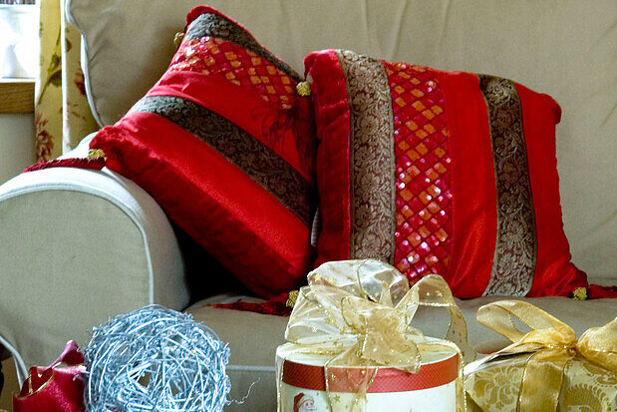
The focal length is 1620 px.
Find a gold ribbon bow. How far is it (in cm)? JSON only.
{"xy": [369, 336], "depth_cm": 167.2}
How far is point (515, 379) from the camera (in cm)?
171.4
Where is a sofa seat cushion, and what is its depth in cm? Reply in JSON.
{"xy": [579, 317], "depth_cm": 239.1}
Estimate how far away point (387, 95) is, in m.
2.611
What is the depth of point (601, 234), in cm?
284.6
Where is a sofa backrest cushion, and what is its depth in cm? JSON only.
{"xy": [431, 26], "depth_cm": 289.8}
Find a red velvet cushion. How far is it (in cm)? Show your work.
Location: (227, 153)
Edges: (187, 16), (280, 292)
Size in pixels = sqrt((280 - 187)^2 + (292 - 16)^2) = 291 px
Physical size: about 45.7 cm
Distance = focal length * physical size / size in pixels = 1620 * 45.7 / 291 = 254.4 cm
